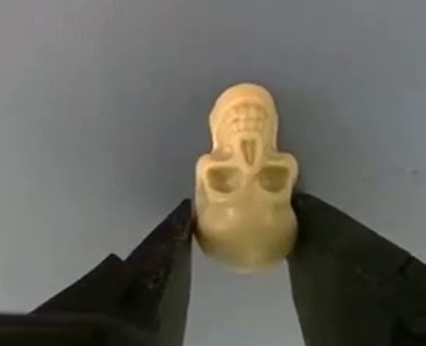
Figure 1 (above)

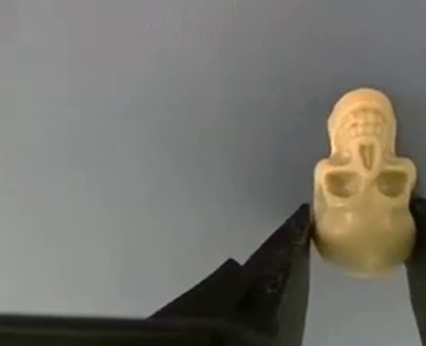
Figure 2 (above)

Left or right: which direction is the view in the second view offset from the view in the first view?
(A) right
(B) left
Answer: (B)
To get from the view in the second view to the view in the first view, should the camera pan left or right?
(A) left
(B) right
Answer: (B)
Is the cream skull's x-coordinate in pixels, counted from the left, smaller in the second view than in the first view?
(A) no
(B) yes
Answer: (A)
